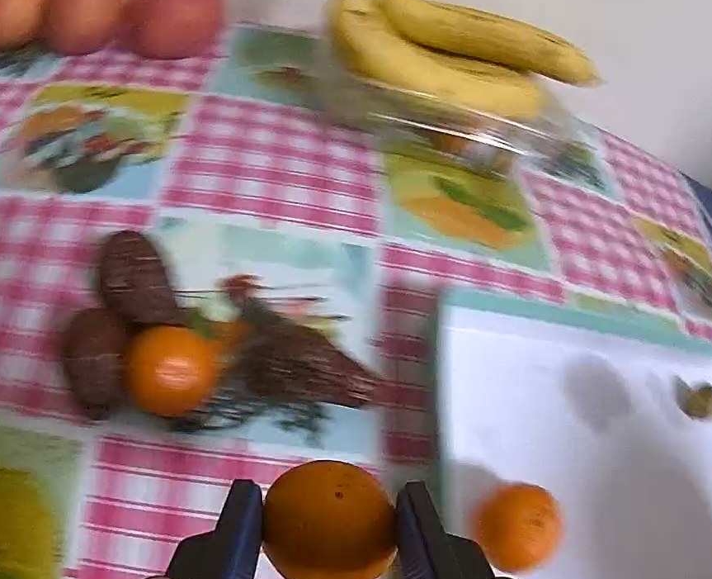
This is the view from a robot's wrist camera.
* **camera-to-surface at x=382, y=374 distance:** 24.1cm
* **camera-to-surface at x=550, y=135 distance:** 31.6cm
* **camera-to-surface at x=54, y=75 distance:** 31.3cm
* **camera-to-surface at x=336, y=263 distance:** 26.7cm
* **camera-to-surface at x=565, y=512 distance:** 21.9cm
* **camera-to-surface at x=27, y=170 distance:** 24.9cm
